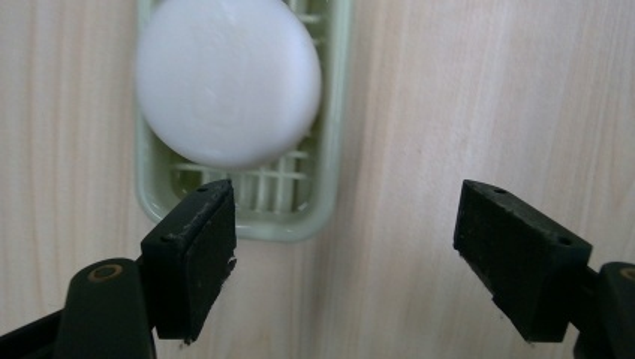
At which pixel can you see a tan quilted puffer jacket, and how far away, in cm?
not in view
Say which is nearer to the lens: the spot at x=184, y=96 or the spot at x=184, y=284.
spot at x=184, y=284
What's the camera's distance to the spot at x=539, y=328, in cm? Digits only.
7.0
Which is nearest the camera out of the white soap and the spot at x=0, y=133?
white soap
